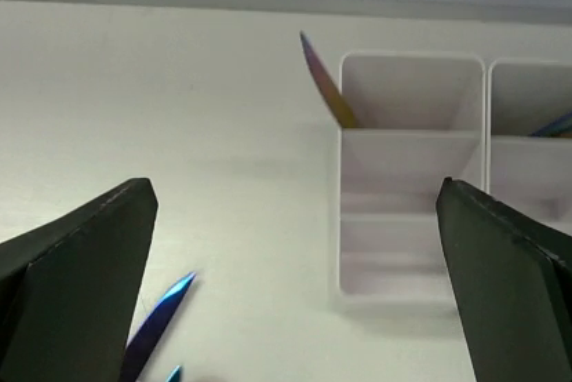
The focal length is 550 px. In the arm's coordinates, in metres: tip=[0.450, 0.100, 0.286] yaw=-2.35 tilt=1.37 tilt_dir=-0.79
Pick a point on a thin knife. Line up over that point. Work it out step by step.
Thin knife: at (139, 350)
Going straight down, the gripper lands at: (285, 333)
Error right in the image ≈ -0.104 m
Error up in the image ≈ -0.013 m
Image right, in the arm's axes = (cos(yaw), sin(yaw)) = (cos(-2.35), sin(-2.35)) = (-0.703, -0.711)
Image up, in the arm's axes = (-sin(yaw), cos(yaw)) = (0.711, -0.703)
Move = error right × image right + error up × image up = -0.104 × (-0.703, -0.711) + (-0.013) × (0.711, -0.703) = (0.064, 0.083) m
New position = tip + move = (0.450, 0.100) + (0.064, 0.083) = (0.514, 0.183) m
Length of the move = √(0.064² + 0.083²) = 0.105 m
Lined up before the move (within 0.02 m)? 0.105 ≥ 0.02, so no
